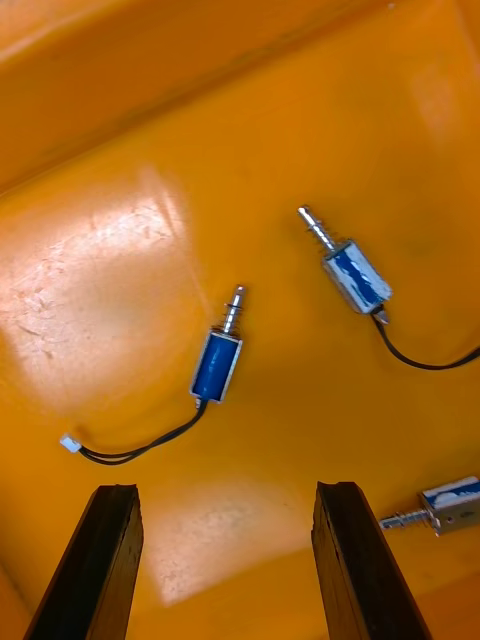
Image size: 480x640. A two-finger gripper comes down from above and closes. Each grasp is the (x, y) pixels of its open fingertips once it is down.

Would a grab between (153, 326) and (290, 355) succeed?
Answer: Yes

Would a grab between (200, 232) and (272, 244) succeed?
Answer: No

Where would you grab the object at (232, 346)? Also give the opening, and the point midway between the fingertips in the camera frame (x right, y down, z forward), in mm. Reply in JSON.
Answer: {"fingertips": [[184, 326], [263, 353]], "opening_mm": 38, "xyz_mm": [-3, 14, 180]}

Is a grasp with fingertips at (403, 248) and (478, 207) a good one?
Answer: No

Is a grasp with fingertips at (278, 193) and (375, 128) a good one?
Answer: No

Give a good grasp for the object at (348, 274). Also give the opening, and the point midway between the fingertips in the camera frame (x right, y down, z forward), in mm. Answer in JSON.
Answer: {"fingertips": [[306, 288], [379, 239]], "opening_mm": 39, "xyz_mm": [50, -21, 174]}

